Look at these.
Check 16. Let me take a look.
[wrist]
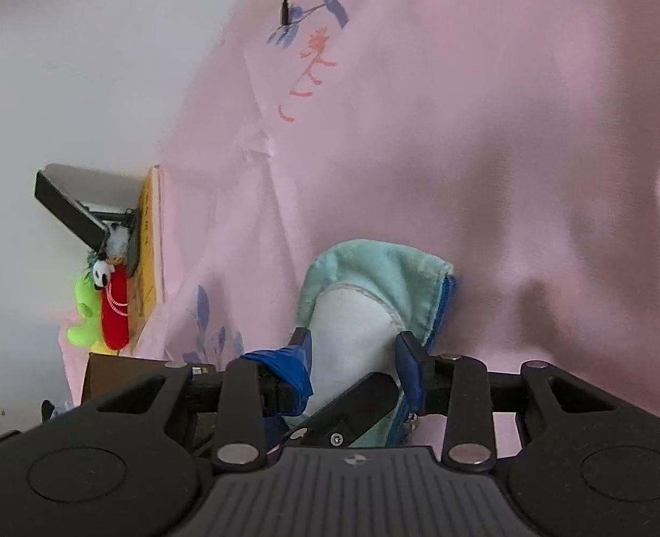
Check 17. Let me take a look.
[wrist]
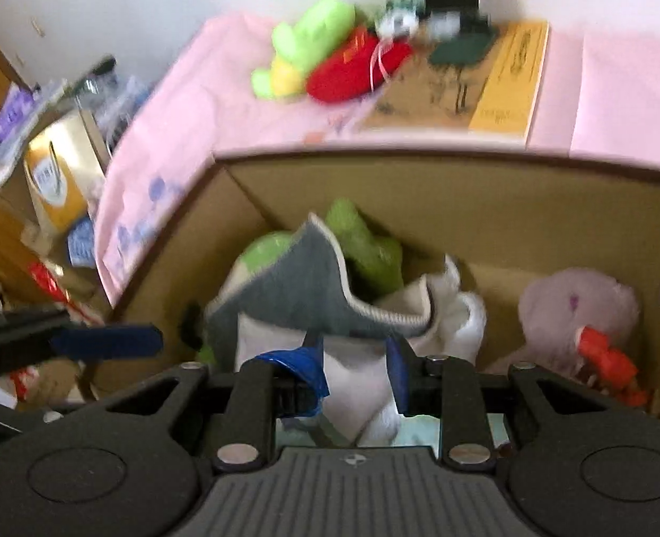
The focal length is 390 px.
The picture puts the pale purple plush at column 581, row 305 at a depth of 7 inches.
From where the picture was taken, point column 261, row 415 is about 3 inches away.
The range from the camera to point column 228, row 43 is 24 inches.
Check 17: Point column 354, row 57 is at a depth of 17 inches.
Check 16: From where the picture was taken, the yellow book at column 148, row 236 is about 21 inches away.
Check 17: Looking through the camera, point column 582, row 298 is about 7 inches away.
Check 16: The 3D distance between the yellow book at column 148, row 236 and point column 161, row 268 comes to 4 inches.
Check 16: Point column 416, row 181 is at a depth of 7 inches.
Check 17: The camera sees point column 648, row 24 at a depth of 11 inches.
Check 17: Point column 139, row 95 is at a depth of 28 inches.
